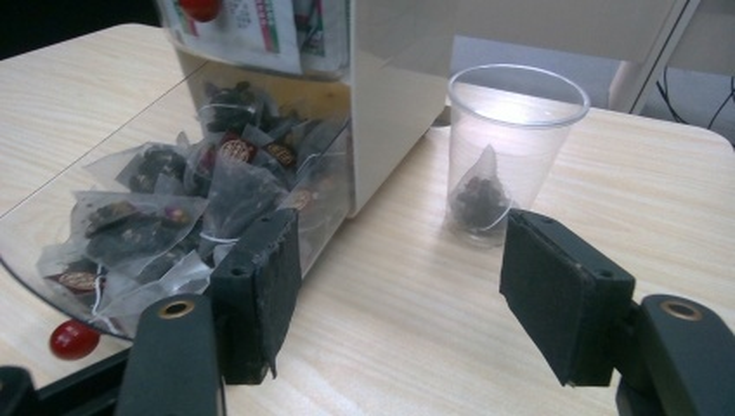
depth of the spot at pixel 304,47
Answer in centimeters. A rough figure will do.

~17 cm

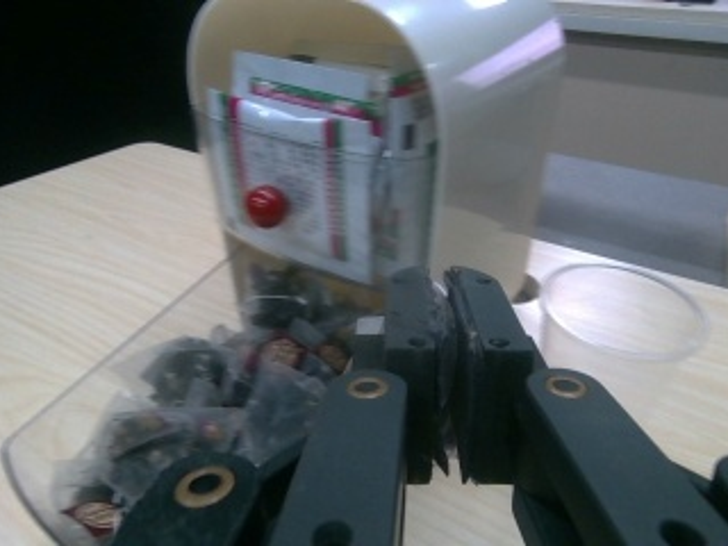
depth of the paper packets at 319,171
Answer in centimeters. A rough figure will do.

~19 cm

